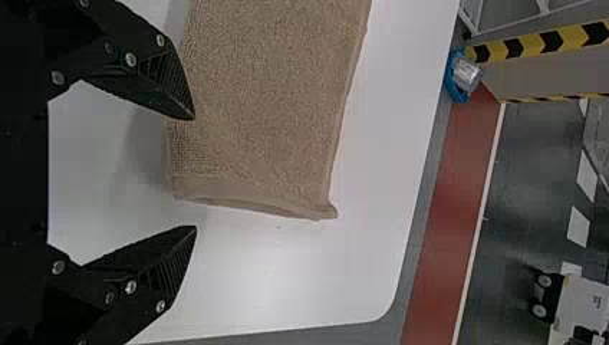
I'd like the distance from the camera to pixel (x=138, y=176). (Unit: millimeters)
Depth: 208 millimeters.
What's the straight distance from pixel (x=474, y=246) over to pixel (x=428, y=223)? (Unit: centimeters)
88.7 centimeters
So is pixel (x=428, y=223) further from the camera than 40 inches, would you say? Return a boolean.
True
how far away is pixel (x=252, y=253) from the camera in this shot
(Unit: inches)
That's 10.7 inches.
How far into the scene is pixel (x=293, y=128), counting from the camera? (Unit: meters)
About 0.277 meters from the camera.
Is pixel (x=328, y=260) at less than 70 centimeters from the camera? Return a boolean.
True
